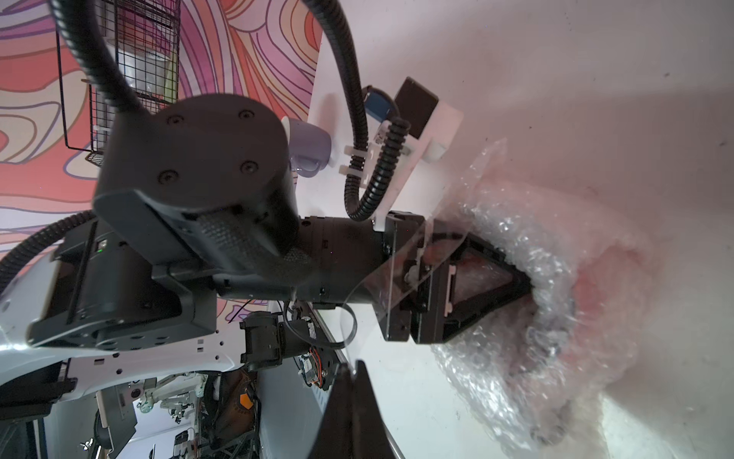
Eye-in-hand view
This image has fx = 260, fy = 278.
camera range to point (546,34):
21.0 cm.
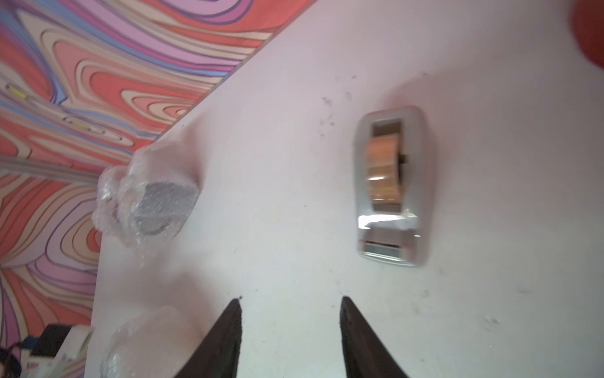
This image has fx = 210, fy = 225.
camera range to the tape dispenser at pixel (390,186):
15.7 cm.
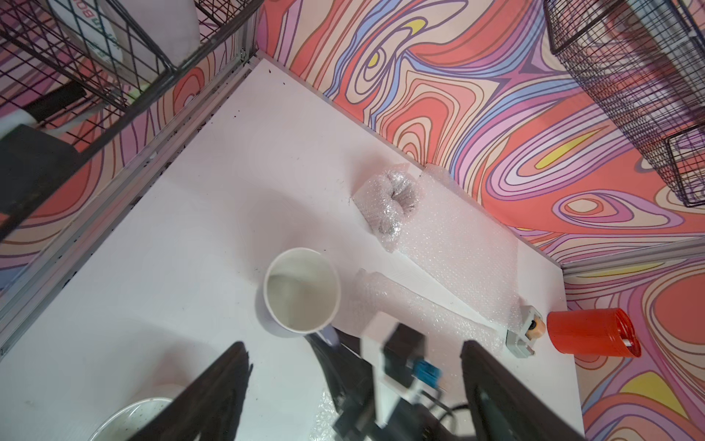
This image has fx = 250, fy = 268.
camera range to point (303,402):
37.8 cm.
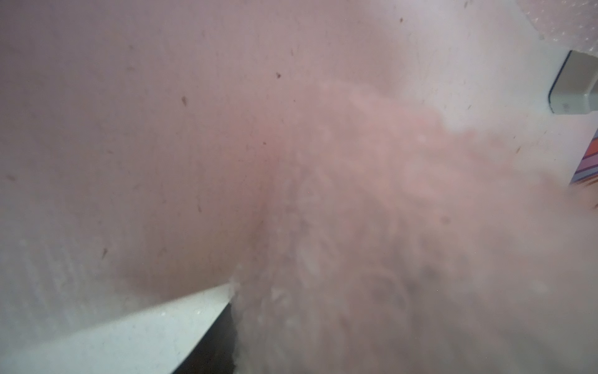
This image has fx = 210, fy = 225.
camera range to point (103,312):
8.0 cm.
